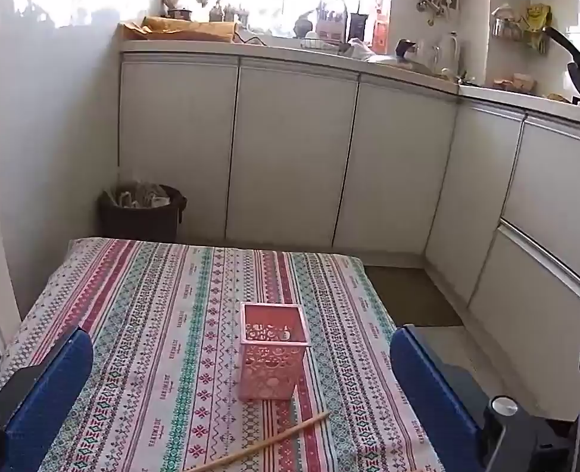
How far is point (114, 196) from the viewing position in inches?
41.42

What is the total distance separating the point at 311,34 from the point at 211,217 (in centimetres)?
96.3

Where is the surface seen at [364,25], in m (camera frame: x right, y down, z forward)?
(0.382, -0.986, 1.514)

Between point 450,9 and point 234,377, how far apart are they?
1901mm

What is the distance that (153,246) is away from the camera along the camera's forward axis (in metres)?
0.70

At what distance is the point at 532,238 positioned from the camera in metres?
0.82

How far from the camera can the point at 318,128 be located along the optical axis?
3.861ft

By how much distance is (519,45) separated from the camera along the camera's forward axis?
128.3 cm

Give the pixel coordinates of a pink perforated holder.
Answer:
(274, 353)

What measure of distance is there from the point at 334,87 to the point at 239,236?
615 mm

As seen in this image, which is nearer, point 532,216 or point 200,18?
point 532,216

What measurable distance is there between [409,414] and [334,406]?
0.327 ft

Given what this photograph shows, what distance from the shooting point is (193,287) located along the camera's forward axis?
0.60 metres

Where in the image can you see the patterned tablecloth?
(149, 316)

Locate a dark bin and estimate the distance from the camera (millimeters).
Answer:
[143,211], 952 millimeters

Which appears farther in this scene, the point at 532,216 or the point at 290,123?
the point at 290,123

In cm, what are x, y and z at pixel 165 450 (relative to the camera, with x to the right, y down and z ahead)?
(-12.2, 22.5, 31.8)

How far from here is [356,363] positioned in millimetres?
500

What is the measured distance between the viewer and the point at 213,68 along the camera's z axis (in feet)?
3.47
